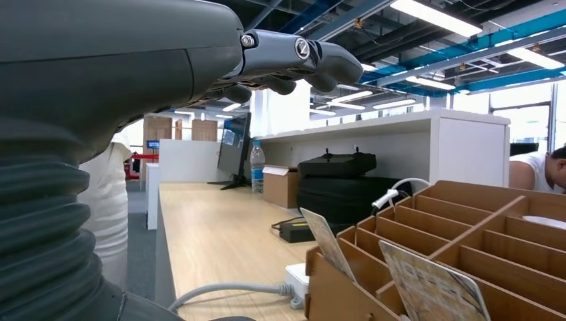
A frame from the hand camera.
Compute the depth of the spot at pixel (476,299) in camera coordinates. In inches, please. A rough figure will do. Roughly 4 inches
